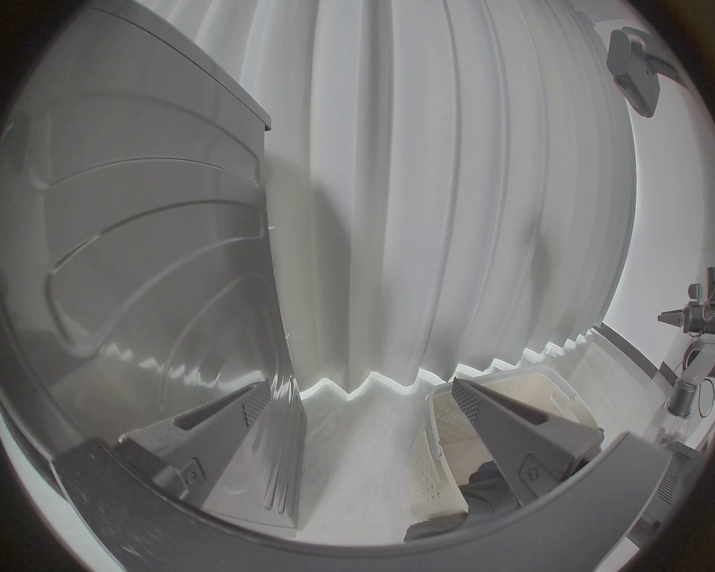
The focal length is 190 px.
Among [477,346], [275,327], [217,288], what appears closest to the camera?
[217,288]

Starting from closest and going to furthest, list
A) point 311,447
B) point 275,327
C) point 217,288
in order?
point 217,288, point 275,327, point 311,447

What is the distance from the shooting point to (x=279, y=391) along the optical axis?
344mm

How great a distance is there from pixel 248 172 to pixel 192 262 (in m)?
0.165

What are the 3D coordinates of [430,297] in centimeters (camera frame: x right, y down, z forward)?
(21.8, 3.5, 55.5)

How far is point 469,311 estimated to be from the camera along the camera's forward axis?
59.5 centimetres

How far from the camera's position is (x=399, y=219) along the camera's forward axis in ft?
1.721

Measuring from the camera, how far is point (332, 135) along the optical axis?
39.1 centimetres

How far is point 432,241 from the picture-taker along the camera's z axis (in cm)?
50.0

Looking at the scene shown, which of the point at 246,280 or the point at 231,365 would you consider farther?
the point at 246,280

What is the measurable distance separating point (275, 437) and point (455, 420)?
0.429 metres

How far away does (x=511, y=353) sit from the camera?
2.462 ft

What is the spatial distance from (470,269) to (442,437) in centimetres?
51.6

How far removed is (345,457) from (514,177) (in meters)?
1.043

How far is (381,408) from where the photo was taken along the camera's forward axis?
0.636 m

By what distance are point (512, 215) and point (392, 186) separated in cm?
42.8

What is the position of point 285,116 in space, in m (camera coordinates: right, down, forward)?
(-0.165, -0.394, 0.344)

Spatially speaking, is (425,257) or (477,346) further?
(477,346)

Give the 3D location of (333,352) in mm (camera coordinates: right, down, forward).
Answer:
(-81, 230, 641)

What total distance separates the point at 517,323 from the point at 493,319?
7.39 inches

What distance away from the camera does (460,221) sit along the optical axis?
0.529 metres

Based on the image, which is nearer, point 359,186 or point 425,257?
point 359,186

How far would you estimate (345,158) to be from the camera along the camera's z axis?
1.307 ft
